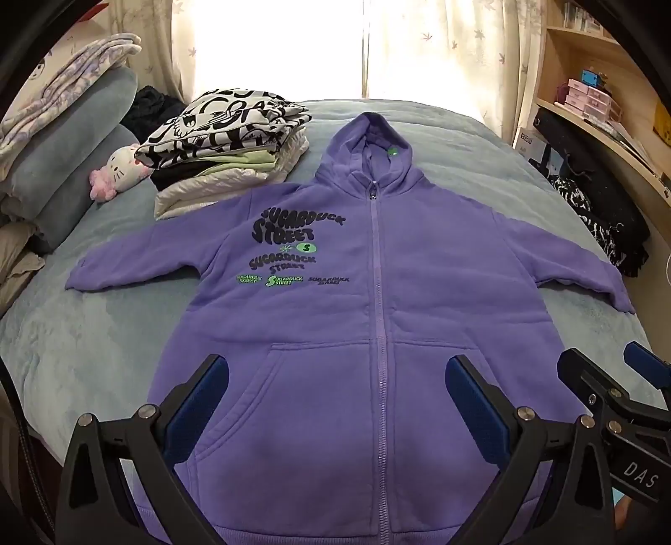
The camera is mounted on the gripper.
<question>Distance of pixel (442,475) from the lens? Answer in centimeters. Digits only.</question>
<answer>15.9</answer>
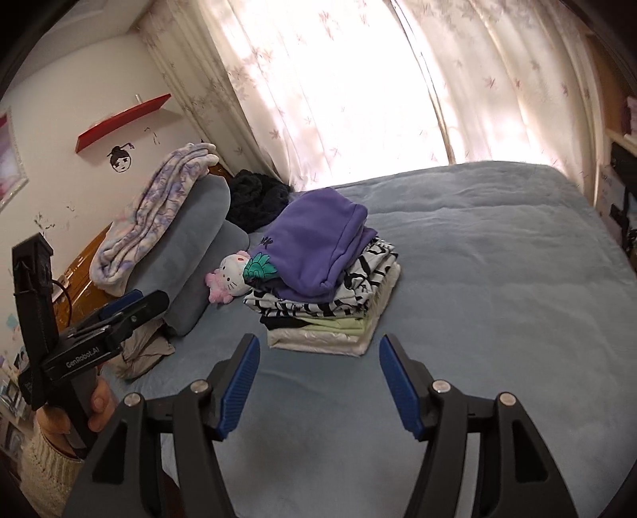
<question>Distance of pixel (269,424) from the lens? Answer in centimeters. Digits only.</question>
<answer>45.0</answer>
